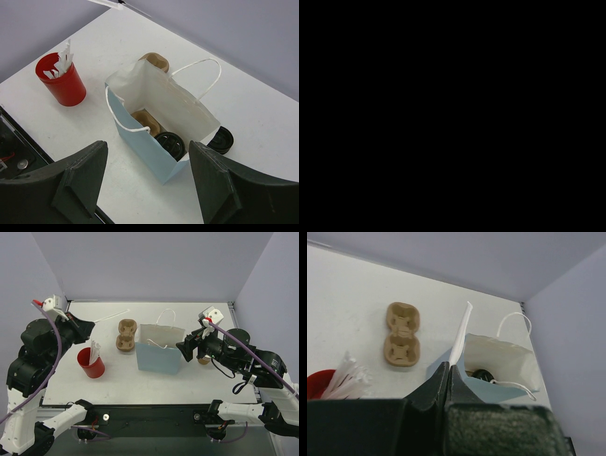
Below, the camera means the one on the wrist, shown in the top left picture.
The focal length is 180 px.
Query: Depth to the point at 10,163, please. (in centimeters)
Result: It's about 54.3 centimeters away.
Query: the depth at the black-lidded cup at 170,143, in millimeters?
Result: It's 462 millimeters away.
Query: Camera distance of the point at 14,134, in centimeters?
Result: That's 58.7 centimeters.
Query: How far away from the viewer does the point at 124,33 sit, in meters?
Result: 0.820 meters.
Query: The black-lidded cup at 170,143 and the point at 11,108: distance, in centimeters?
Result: They're about 57.1 centimeters apart.
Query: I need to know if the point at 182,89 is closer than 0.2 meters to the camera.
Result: no
